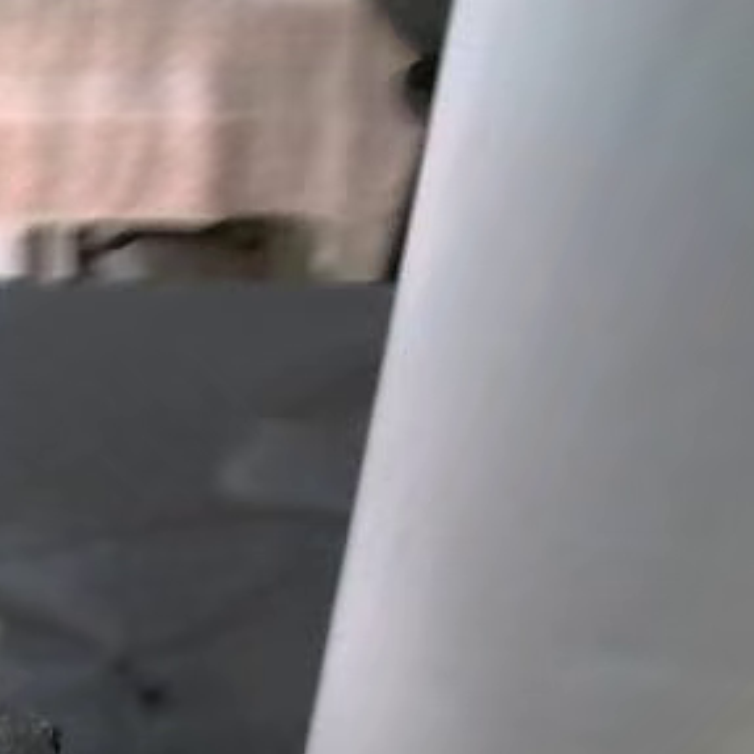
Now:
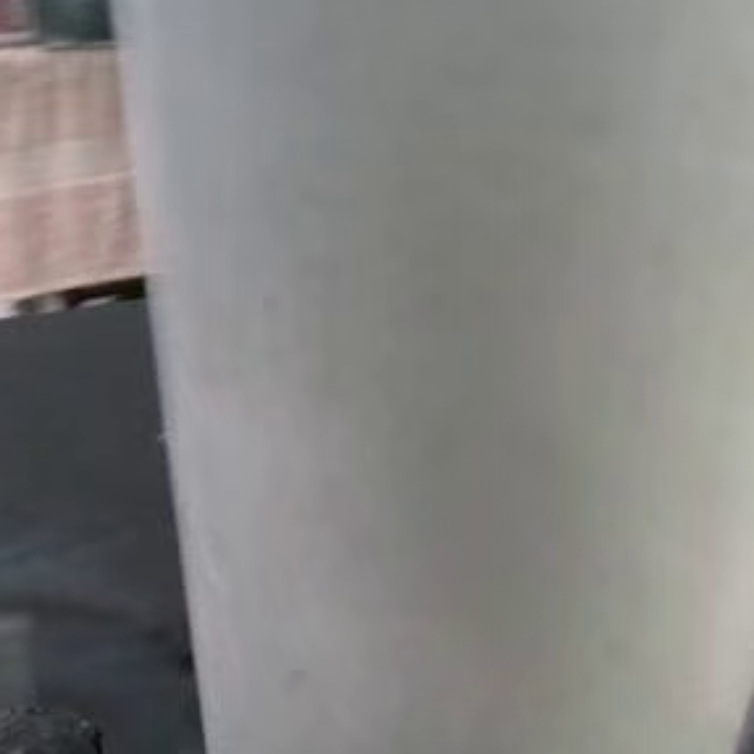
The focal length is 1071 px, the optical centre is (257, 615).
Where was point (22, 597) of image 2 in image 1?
out of view
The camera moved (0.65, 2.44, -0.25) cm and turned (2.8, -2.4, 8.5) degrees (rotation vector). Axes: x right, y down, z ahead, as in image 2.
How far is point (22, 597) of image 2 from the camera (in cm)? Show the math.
Match in image 1: out of view, so can't triangulate
Depth ≈ 29.2 cm
